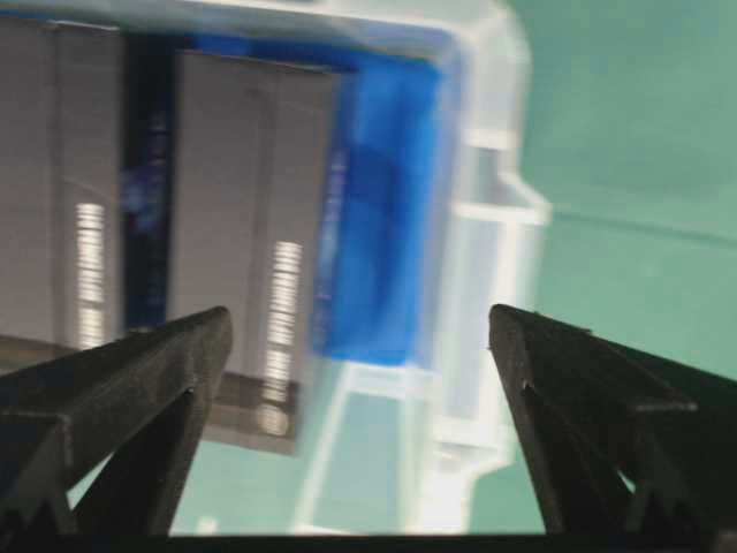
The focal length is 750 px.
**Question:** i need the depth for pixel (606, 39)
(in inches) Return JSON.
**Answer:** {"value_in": 13.6}

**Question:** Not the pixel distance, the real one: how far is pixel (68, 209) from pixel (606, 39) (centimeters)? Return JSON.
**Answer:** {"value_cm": 24.6}

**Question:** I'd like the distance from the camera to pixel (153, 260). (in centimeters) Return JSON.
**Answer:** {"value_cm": 29.4}

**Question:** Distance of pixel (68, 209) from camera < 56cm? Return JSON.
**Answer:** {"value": true}

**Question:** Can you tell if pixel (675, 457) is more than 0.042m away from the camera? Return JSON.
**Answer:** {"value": true}

